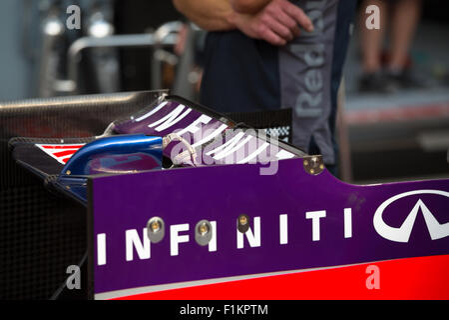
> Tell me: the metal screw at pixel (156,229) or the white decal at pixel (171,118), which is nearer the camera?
The metal screw sits closer.
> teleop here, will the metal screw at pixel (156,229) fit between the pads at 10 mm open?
No
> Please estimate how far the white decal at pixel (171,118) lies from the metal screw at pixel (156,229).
Estimated: 35 cm.
